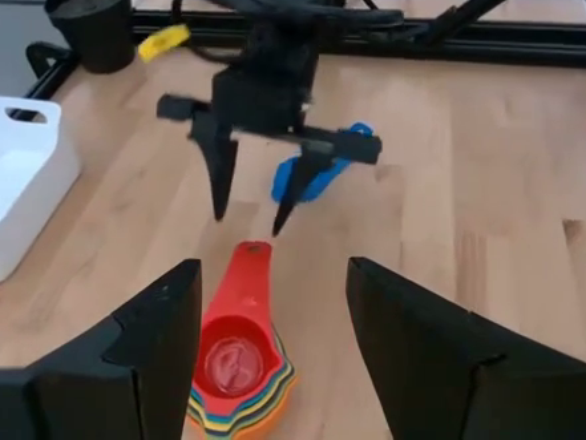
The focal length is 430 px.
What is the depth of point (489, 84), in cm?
52.8
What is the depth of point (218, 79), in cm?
28.5
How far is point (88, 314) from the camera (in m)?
0.389
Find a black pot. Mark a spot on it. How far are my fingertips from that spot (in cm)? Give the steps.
Where the fingertips would meet: at (277, 279), depth ≈ 11.0 cm
Black pot: at (93, 21), depth ≈ 57.3 cm
Ahead = object depth − fingertip depth = 57.3 − 11.0 = 46.3 cm
Right of the fingertips ≈ -20.3 cm
Down from the fingertips ≈ -26.4 cm
Straight-line distance = √(ahead² + right² + down²) = √(46.3² + (-20.3)² + (-26.4)²) = 57.0 cm
